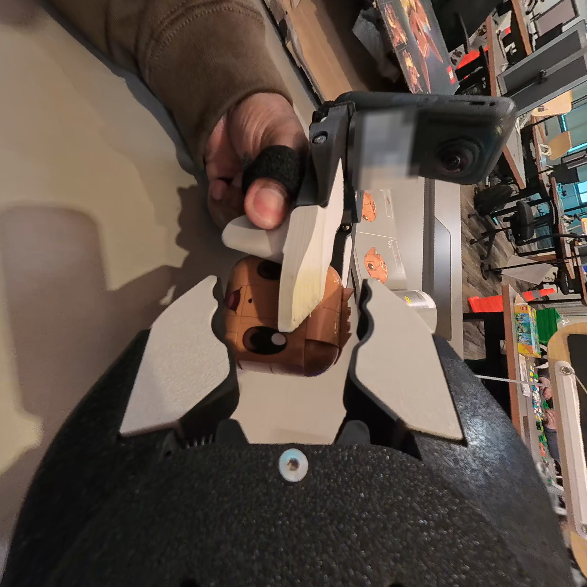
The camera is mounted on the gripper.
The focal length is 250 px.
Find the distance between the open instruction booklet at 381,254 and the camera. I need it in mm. 373mm
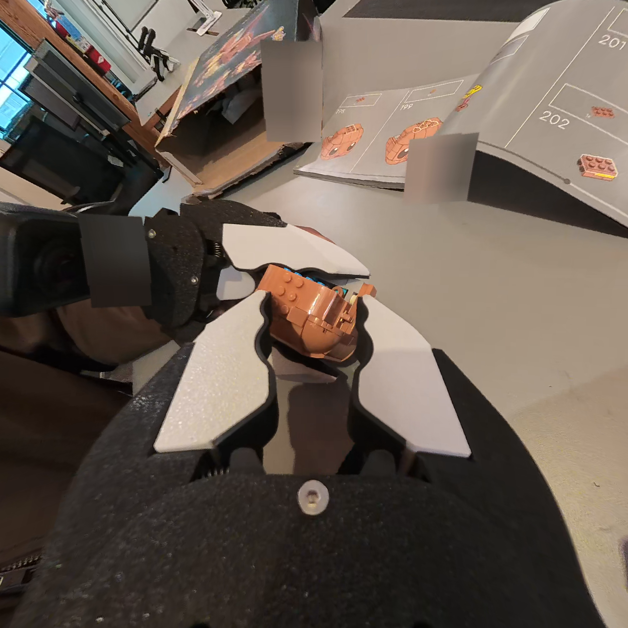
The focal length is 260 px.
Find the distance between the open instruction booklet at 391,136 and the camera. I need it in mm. 270mm
